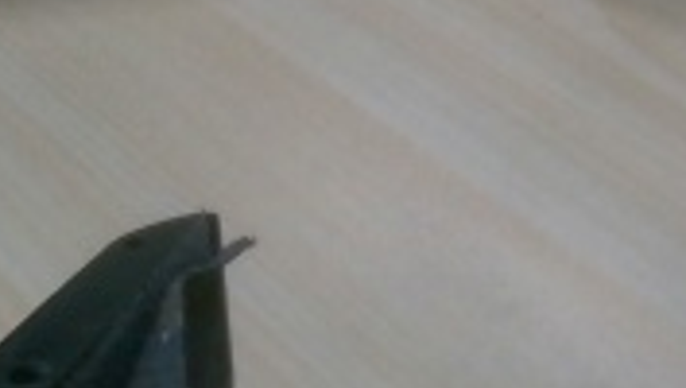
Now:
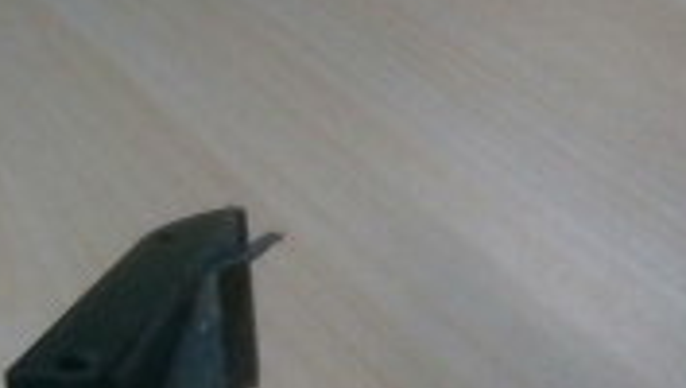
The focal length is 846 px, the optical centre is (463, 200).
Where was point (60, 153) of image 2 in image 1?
out of view
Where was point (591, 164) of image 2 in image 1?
out of view
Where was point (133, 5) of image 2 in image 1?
[75, 259]
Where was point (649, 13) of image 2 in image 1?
[607, 304]
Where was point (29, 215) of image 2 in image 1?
out of view
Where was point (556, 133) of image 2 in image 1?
out of view
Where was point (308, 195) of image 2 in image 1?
out of view
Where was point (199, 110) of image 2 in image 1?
out of view
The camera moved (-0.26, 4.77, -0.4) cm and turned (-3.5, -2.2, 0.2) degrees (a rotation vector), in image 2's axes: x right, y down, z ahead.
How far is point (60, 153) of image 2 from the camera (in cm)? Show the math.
Same point in image 1: out of view, so can't triangulate
Estimated depth: about 17.9 cm
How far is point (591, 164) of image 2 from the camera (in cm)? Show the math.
Same point in image 1: out of view, so can't triangulate
Estimated depth: about 15.5 cm
